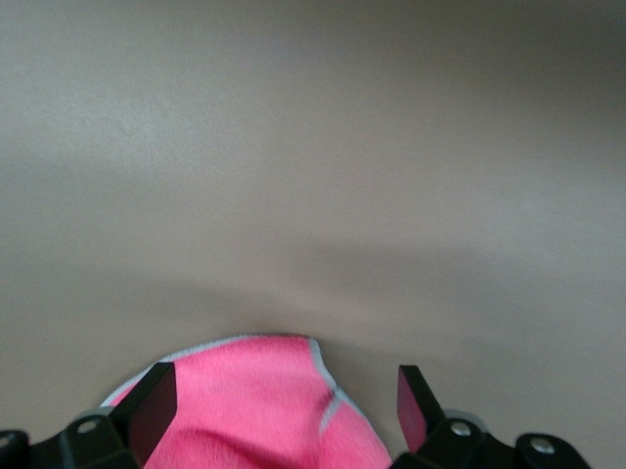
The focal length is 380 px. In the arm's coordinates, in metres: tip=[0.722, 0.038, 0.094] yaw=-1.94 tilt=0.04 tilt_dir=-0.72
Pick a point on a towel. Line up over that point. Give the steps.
Towel: at (261, 405)
Spot straight below the gripper: (296, 314)
Offset right in the picture ≈ -0.025 m
Offset up in the picture ≈ -0.063 m
Picture right, in the arm's axes = (cos(yaw), sin(yaw)) = (cos(-1.94), sin(-1.94)) = (-0.361, -0.933)
Picture up, in the arm's axes = (-sin(yaw), cos(yaw)) = (0.933, -0.361)
Move = offset right * picture right + offset up * picture up = -0.025 * (-0.361, -0.933) + (-0.063) * (0.933, -0.361) = (-0.050, 0.046) m
Goal = tip + move = (0.722, 0.038) + (-0.050, 0.046) = (0.672, 0.084) m
Distance to move = sqrt((-0.050)^2 + 0.046^2) = 0.068 m
Already lined up (within 0.02 m)? 0.068 >= 0.02, so no
